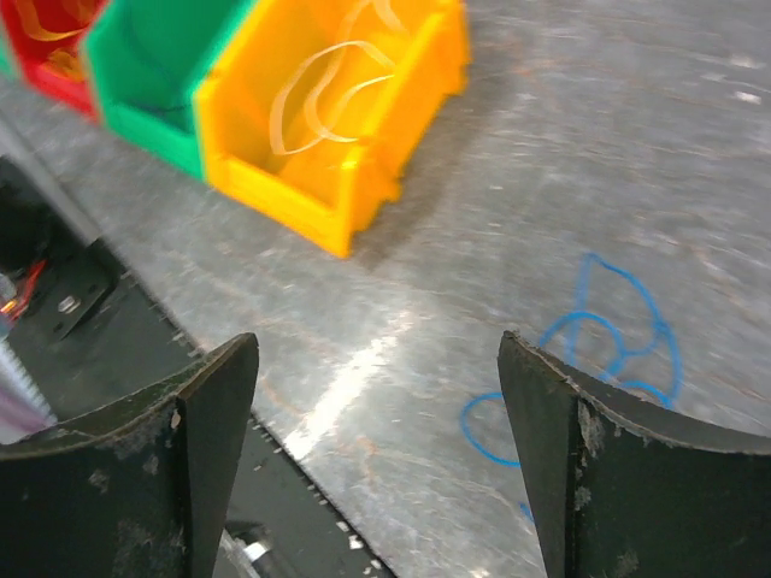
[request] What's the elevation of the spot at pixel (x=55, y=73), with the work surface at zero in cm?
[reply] 4.1 cm
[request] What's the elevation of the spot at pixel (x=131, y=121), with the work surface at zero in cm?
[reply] 4.0 cm
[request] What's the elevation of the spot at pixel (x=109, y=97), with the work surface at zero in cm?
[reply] 4.9 cm
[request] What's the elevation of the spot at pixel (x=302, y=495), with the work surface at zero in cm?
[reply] 0.0 cm
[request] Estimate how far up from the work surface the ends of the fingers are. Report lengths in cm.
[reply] 14.7 cm
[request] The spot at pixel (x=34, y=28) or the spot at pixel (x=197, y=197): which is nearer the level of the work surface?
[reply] the spot at pixel (x=197, y=197)
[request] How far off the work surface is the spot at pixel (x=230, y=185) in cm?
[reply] 3.6 cm
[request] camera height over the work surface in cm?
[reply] 29.1 cm
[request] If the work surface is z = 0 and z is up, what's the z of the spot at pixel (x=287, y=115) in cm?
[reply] 1.8 cm
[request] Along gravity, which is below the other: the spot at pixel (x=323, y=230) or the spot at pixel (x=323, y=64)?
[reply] the spot at pixel (x=323, y=64)
